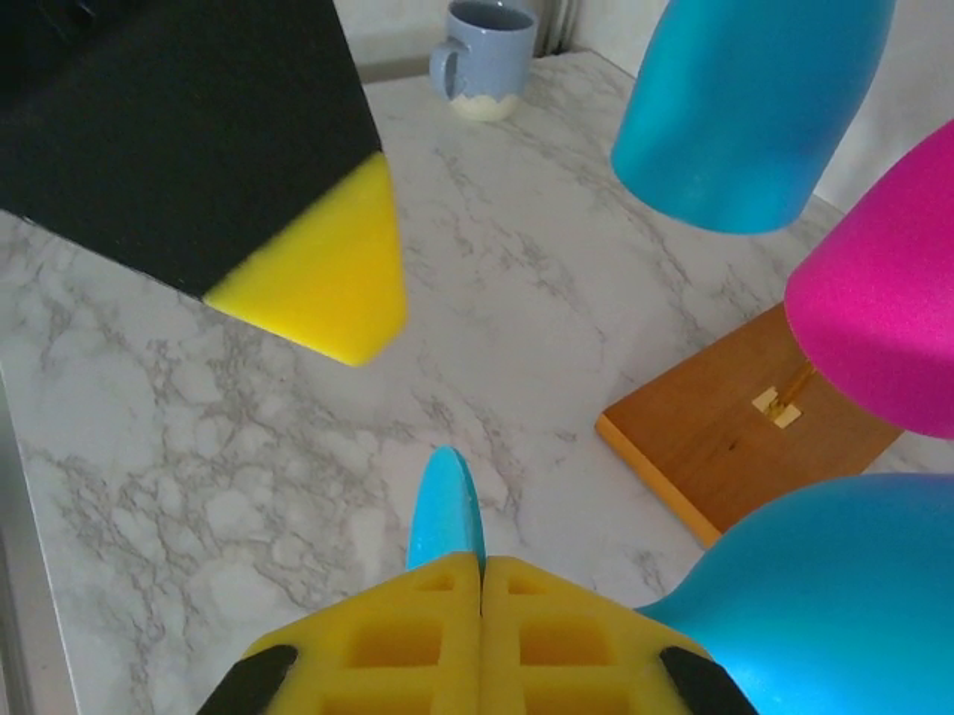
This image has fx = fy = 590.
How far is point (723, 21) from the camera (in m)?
0.185
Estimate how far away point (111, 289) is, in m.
0.396
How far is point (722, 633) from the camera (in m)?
0.123
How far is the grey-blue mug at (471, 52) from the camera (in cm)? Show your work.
Real size ≈ 9.3 cm
Endpoints: (437, 44), (528, 67)
Apparent size = √((528 − 437)² + (67 − 44)²) = 94 px
Depth = focal length × real size ÷ apparent size = 590 × 9.3 ÷ 94 = 58.4 cm
